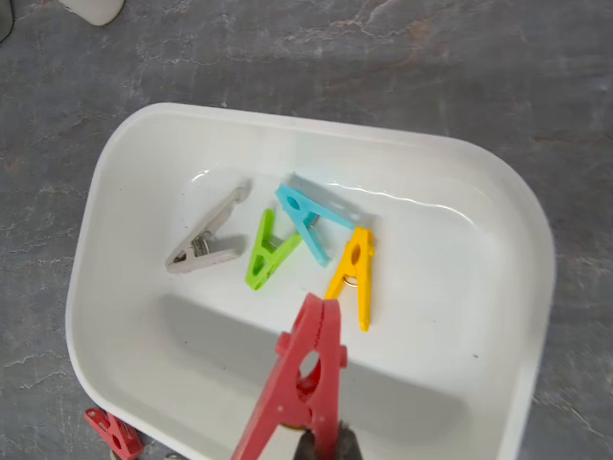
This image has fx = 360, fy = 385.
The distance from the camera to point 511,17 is 21 centimeters.
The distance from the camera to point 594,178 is 18 centimeters.
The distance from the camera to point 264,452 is 18 centimeters.
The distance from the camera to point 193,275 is 27 centimeters.
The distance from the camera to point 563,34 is 19 centimeters.
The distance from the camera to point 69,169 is 34 centimeters.
